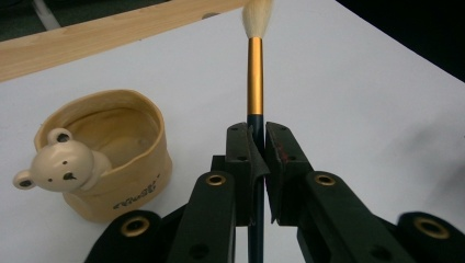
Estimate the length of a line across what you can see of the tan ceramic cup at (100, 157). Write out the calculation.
True size ≈ 10.1 cm
Endpoints: (76, 212), (131, 90)
Apparent size = √((131 − 76)² + (212 − 90)²) = 134 px
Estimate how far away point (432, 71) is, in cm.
39.5
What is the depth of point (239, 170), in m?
0.076
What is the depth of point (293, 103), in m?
0.307
